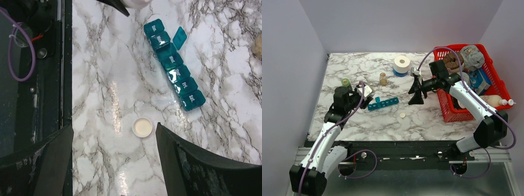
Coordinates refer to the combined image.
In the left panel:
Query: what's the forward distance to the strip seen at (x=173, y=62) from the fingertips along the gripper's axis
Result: Roughly 0.202 m.
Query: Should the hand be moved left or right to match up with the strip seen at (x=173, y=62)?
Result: Right.
